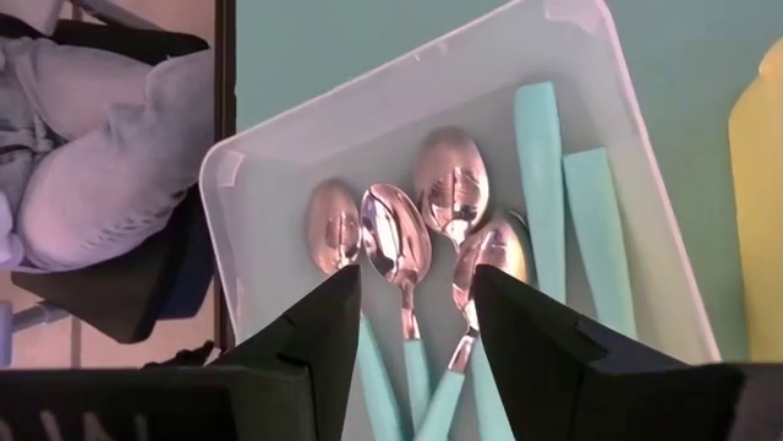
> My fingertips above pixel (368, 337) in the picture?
yes
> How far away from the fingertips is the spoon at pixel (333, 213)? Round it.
13 centimeters
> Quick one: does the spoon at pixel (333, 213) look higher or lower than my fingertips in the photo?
higher
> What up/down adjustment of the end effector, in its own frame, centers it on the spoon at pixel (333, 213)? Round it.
down by 2 centimeters
